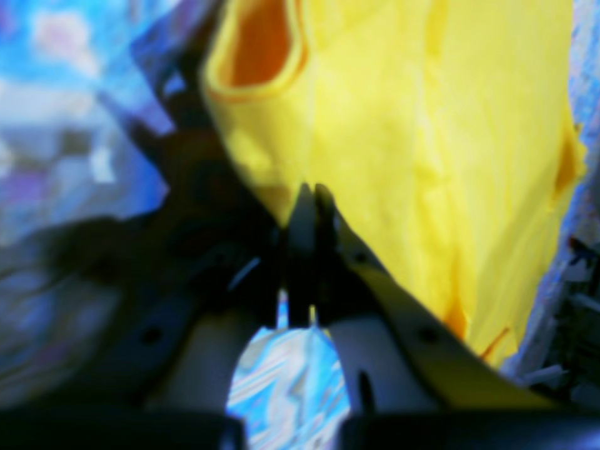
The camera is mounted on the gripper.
The range offset of the point at (402, 119) beyond the point at (37, 167) is 9 cm.
The z-distance from the camera to the point at (397, 182) is 18 cm.
The camera sees the point at (277, 145) at a depth of 11 cm.
Seen from the camera, the point at (272, 139) lies at a depth of 11 cm.
From where the picture was taken, the point at (189, 237) is about 10 cm away.
The depth of the point at (104, 154) is 8 cm.
